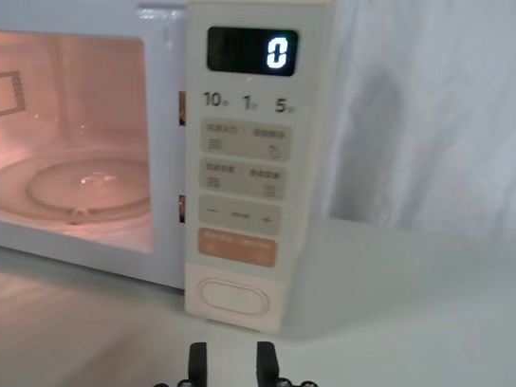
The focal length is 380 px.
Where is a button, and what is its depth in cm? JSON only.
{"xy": [236, 297], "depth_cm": 29.5}
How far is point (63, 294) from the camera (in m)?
0.353
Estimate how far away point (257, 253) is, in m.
0.271
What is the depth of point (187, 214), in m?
0.274
